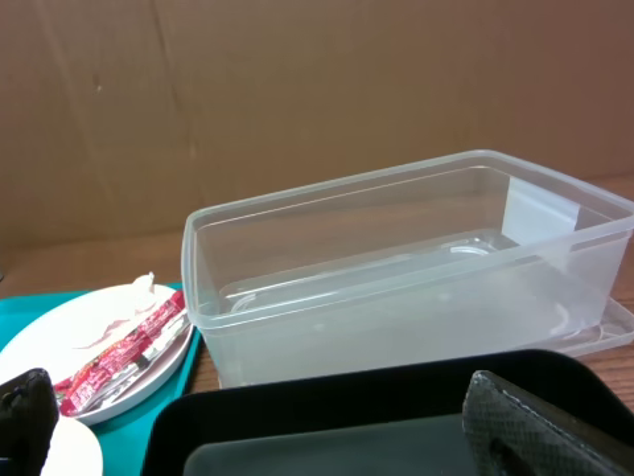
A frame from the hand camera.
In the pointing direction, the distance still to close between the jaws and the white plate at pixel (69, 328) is 28.8 cm.
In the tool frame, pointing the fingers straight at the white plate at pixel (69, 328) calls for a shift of 19.7 cm left and 19.8 cm down.
